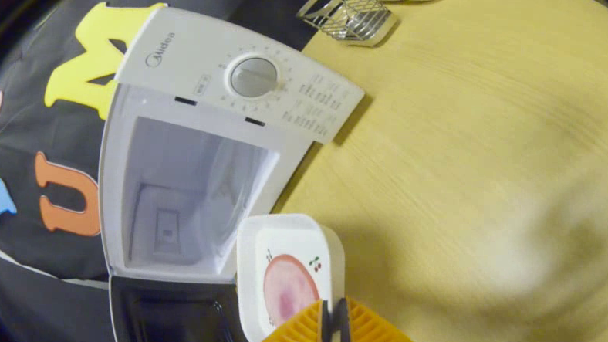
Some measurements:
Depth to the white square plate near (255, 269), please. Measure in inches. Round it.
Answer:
9
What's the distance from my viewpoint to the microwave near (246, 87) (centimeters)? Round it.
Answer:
20
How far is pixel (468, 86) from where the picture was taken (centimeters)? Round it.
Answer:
17
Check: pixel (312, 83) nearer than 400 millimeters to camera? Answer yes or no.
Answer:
yes
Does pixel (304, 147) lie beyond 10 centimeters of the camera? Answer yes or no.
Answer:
yes
